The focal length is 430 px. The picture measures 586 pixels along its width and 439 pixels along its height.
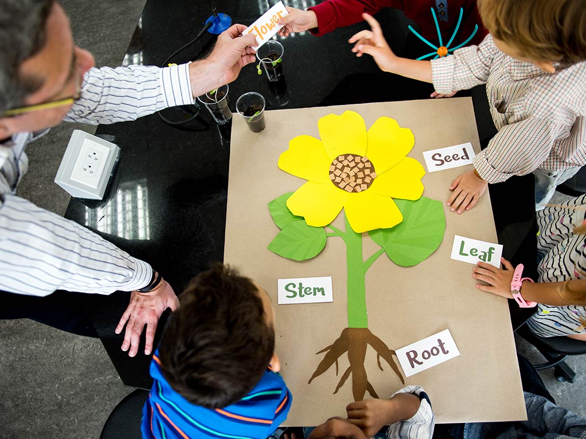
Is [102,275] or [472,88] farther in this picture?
[472,88]

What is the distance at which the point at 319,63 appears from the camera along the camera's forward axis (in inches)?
57.3

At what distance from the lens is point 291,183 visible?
4.11 feet

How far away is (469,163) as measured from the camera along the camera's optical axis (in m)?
1.25

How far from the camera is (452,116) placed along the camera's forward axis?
1.32 meters

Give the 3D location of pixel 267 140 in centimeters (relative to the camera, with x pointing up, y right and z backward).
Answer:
(25, -8, -133)

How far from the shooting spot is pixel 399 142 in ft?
4.17

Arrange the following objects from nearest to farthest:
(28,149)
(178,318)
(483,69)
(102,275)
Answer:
(178,318) < (102,275) < (483,69) < (28,149)

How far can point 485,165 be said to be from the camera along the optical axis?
3.78ft

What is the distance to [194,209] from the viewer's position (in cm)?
128

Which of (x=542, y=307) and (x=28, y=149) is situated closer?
(x=542, y=307)

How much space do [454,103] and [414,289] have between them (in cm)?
62

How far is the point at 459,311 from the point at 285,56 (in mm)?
995

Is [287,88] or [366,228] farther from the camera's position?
[287,88]

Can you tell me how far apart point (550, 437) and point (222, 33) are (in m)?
1.49

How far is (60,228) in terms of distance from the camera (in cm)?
93

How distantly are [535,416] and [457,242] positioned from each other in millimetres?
539

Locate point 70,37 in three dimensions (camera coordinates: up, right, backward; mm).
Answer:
(345, -421, -812)

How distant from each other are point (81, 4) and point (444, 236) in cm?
293

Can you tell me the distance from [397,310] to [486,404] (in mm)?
291

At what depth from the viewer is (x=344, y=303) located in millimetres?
1115

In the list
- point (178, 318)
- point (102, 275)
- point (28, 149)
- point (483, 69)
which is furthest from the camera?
point (28, 149)

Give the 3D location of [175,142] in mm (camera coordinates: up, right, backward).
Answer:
(250, -380, -1388)
